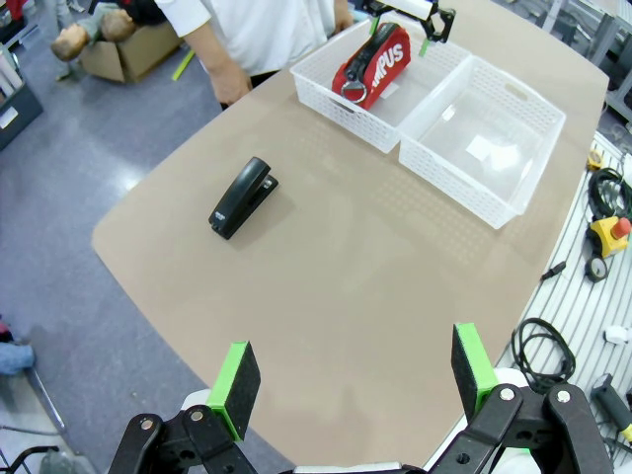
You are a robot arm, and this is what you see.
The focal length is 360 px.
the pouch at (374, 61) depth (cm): 54.1
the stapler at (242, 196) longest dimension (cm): 11.9
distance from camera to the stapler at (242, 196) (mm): 481
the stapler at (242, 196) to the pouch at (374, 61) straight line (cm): 31.5
